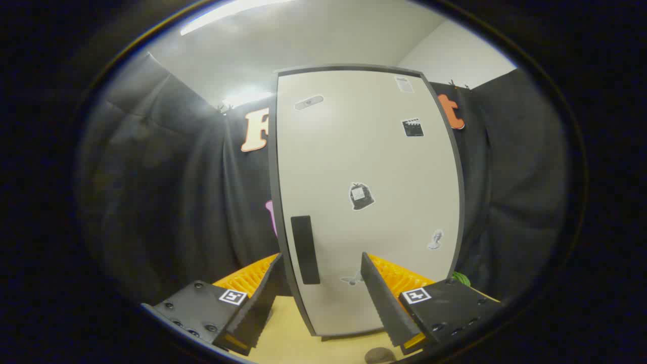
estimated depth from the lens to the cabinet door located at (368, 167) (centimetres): 24.6
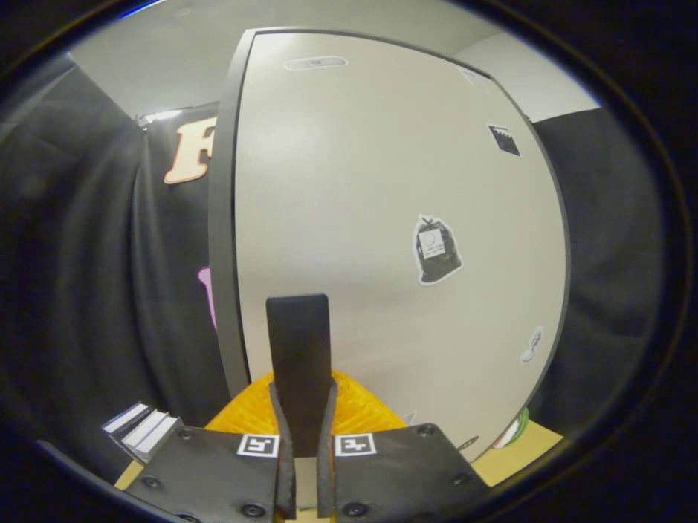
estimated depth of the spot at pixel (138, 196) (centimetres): 58.7
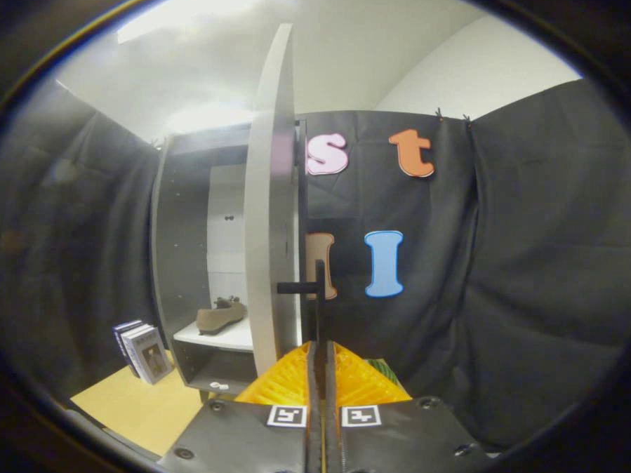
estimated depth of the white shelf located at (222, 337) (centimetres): 51.7
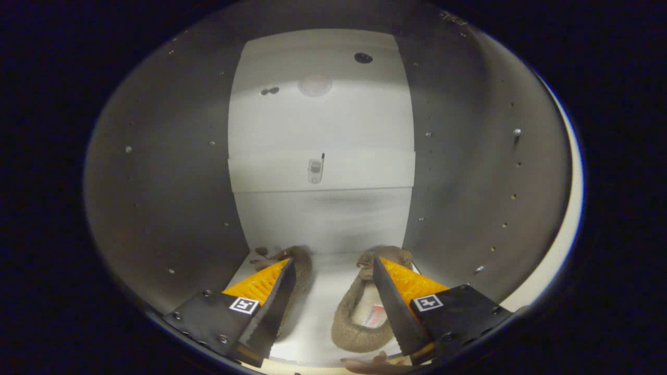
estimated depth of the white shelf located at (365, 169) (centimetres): 28.2
